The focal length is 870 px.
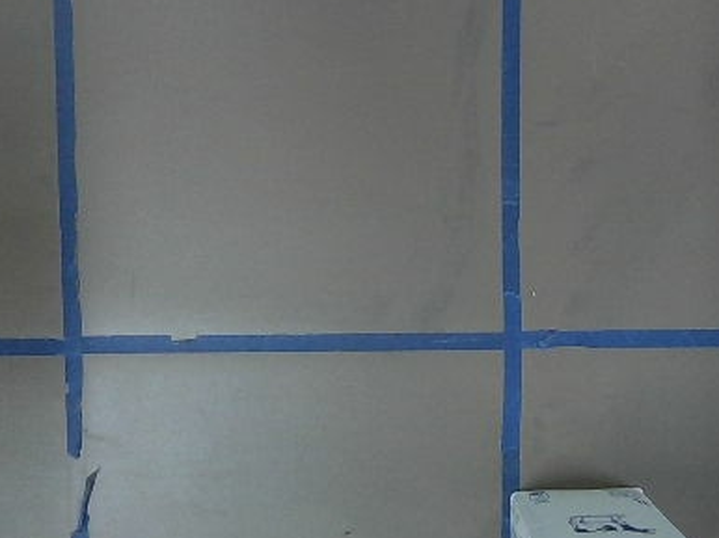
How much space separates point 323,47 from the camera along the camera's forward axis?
48.0 centimetres

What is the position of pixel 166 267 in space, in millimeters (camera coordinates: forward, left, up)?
(490, 107, 1)

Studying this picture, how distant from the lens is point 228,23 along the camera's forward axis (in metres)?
0.48

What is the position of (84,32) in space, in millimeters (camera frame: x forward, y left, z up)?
(487, 149, 128)

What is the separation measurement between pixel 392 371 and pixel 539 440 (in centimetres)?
9.2

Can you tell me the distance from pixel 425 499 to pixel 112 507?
17.8cm

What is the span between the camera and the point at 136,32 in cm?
48.5

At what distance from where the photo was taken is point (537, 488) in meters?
0.48

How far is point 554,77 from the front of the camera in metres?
0.47

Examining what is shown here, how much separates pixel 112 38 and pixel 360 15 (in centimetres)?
13.5

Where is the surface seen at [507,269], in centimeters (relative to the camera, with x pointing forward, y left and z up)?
(47.9, -8.3, 0.0)

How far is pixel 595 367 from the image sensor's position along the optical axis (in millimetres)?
479

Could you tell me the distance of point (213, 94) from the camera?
1.589ft

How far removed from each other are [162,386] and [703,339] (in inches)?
12.00

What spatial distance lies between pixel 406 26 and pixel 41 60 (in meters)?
0.20

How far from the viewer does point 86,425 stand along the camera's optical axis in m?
0.50

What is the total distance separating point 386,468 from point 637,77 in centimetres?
25.9

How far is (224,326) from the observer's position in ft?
1.61
